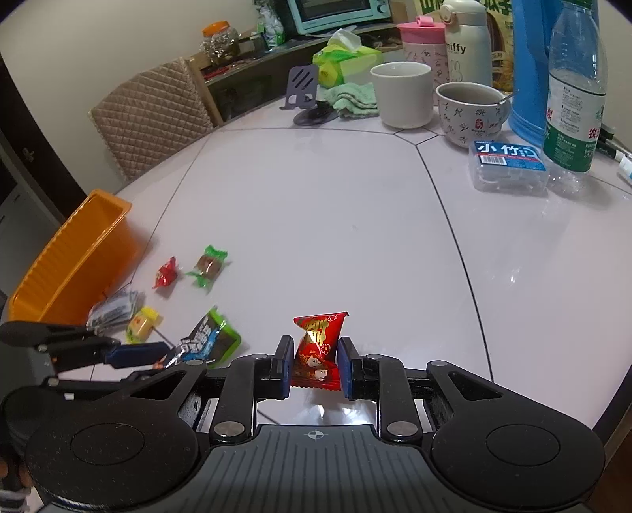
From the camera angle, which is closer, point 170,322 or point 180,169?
point 170,322

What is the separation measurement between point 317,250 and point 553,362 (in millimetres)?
223

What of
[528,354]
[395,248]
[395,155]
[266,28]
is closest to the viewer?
[528,354]

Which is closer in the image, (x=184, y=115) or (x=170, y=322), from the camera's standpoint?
(x=170, y=322)

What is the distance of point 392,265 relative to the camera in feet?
0.789

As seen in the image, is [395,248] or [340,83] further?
[340,83]

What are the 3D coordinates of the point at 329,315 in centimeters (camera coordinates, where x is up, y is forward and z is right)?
(-2.2, 15.2, 0.7)

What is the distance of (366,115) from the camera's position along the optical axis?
1.379ft

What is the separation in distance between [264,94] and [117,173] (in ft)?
2.698

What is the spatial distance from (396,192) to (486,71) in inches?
10.02

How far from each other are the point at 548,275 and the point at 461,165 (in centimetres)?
16.7

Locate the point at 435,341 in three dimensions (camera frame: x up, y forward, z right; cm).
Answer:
(-4.9, 19.2, 8.4)

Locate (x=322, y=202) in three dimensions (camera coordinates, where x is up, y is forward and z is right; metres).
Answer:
(0.075, 0.311, 0.006)

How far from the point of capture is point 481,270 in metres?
0.214

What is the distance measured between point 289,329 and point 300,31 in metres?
1.153

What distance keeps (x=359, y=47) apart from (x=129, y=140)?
0.947 metres

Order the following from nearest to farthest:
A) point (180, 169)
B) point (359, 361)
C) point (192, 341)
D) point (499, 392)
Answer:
point (499, 392), point (359, 361), point (192, 341), point (180, 169)

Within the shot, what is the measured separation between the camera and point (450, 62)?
0.315 metres

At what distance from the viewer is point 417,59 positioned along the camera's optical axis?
347mm

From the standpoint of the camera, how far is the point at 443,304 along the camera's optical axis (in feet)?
0.680

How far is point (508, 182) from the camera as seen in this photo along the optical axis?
246 millimetres

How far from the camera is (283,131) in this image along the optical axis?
45.4 cm

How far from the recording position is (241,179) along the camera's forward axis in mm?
388
